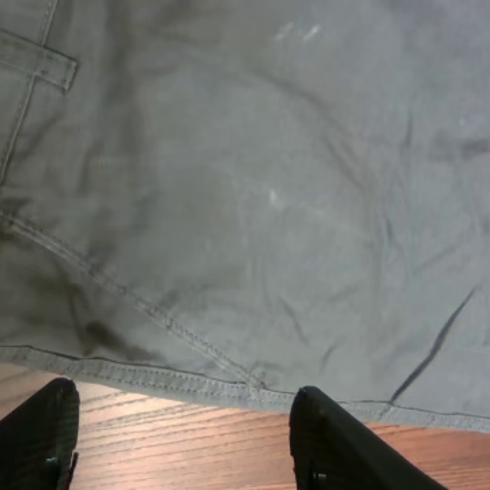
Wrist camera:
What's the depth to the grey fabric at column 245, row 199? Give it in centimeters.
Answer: 20.9 cm.
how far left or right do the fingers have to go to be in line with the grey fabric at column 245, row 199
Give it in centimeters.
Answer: 2.8 cm right.
